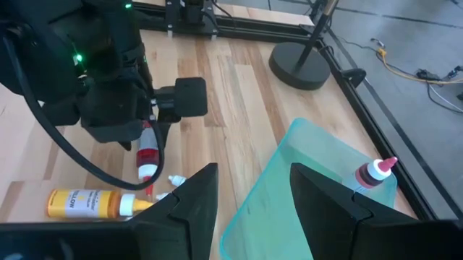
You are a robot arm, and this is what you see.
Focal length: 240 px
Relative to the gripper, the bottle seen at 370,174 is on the right.
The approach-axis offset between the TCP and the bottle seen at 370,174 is 198 mm.
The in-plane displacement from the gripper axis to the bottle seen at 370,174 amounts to 189 mm to the right and 121 mm down.
